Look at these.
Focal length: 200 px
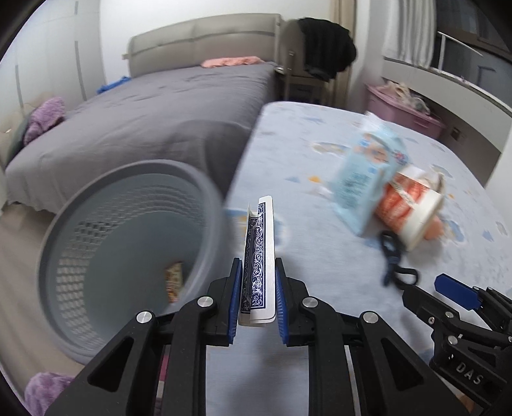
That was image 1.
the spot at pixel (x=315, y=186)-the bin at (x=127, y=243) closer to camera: spot at pixel (x=315, y=186)
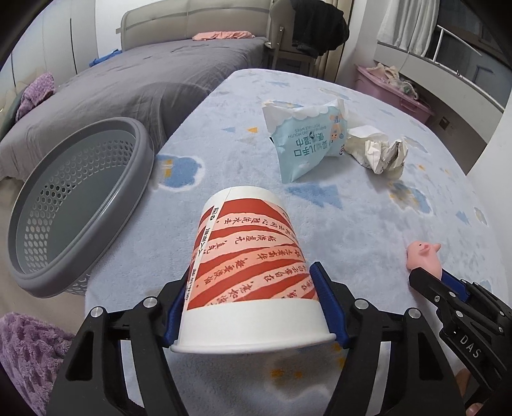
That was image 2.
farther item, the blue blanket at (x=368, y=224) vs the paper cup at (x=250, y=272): blue blanket
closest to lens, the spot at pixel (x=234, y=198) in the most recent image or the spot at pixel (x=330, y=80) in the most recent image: spot at pixel (x=234, y=198) in the most recent image
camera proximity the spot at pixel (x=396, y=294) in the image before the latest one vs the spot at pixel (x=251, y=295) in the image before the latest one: spot at pixel (x=251, y=295) in the image before the latest one
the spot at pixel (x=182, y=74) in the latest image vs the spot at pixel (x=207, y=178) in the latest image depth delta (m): 0.131
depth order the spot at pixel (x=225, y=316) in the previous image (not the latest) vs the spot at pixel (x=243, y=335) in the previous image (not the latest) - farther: spot at pixel (x=243, y=335) in the previous image (not the latest)
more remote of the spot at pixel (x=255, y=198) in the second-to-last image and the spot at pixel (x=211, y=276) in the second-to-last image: spot at pixel (x=255, y=198) in the second-to-last image
